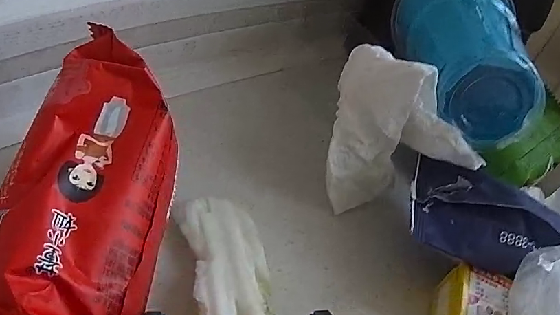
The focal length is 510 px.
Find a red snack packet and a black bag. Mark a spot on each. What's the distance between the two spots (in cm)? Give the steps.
Red snack packet: pixel (77, 219), depth ≈ 12.9 cm
Black bag: pixel (470, 216), depth ≈ 18.9 cm
Difference across the image ≈ 13.6 cm
Depth difference = 18.9 - 12.9 = 6.0 cm
Distance = √(difference across the image² + depth difference²) = √(13.6² + 6.0²) = 14.9 cm
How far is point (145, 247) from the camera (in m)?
0.14
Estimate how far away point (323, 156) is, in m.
0.24
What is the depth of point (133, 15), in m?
0.21
